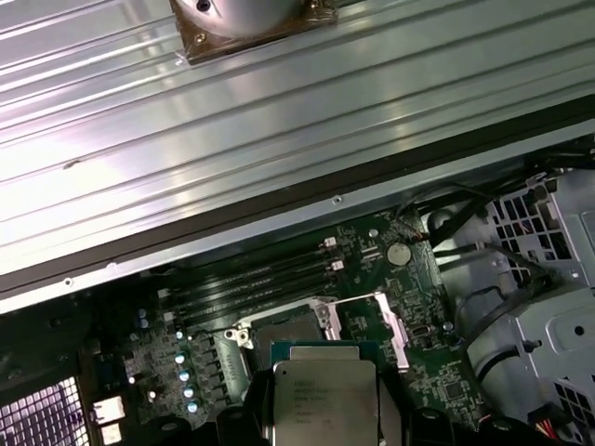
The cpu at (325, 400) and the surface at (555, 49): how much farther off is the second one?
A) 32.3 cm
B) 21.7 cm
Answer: B
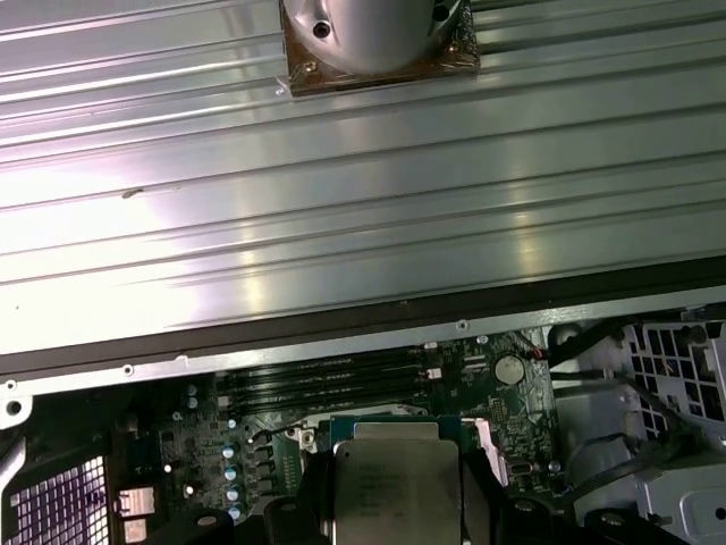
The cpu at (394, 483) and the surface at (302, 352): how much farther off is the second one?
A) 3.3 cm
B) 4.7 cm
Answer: A
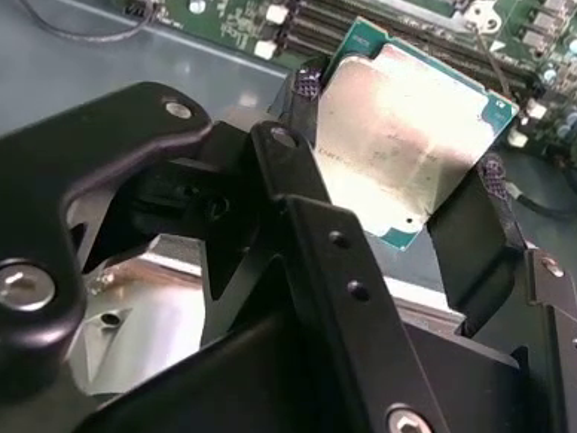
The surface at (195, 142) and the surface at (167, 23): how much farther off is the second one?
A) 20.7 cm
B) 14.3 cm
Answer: A
